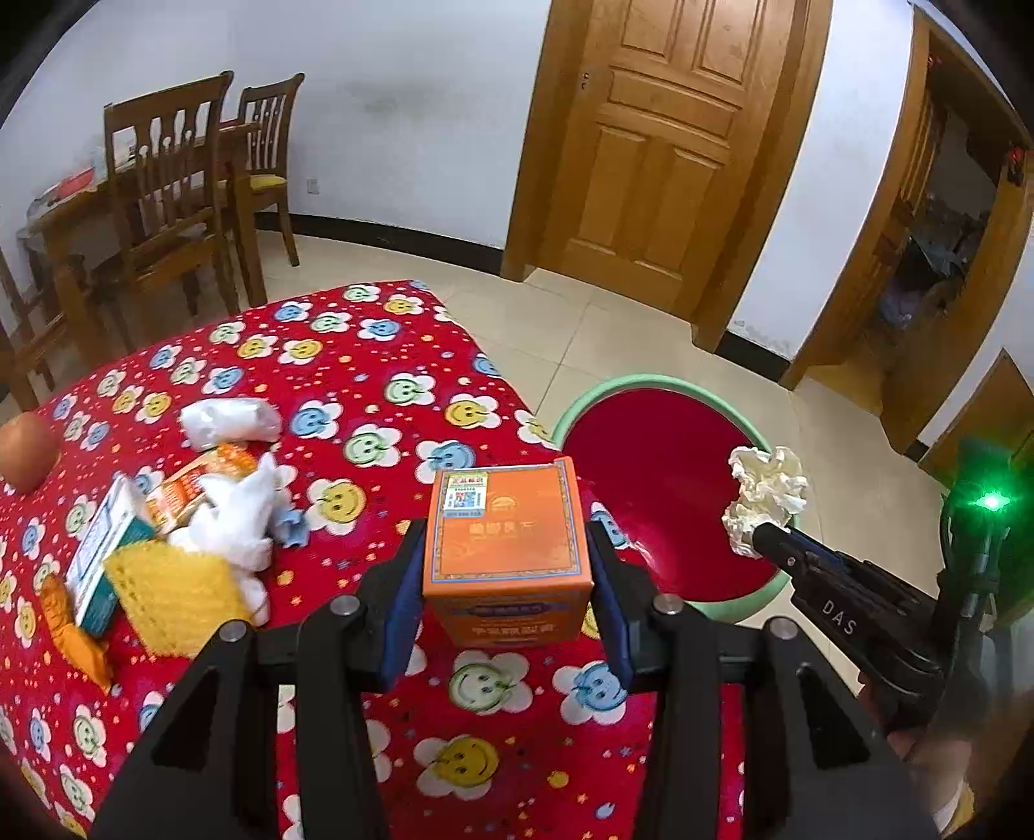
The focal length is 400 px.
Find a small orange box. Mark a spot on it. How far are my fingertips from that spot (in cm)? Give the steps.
Where the fingertips would meet: pixel (511, 530), depth ≈ 13.1 cm
Small orange box: pixel (508, 579), depth ≈ 9.2 cm
Forward = object depth - fingertip depth = 9.2 - 13.1 = -3.9 cm
Right of the fingertips ≈ -0.1 cm
Down from the fingertips ≈ 0.2 cm
Distance = sqrt(forward^2 + right^2 + down^2) = sqrt((-3.9)^2 + (-0.1)^2 + 0.2^2) = 3.9 cm
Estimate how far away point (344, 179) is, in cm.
154.5
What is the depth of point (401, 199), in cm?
155.3
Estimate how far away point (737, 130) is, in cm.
103.7
